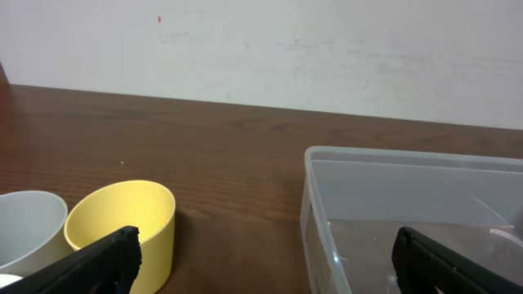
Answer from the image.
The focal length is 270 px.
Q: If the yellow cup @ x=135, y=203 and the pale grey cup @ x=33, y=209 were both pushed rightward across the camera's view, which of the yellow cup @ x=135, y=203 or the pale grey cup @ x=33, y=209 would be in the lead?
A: the yellow cup
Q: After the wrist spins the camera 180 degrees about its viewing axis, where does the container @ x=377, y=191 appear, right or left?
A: left
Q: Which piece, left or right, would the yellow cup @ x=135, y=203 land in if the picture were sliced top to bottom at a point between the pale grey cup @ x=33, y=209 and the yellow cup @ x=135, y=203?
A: right
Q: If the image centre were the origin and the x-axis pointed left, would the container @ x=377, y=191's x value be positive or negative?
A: negative
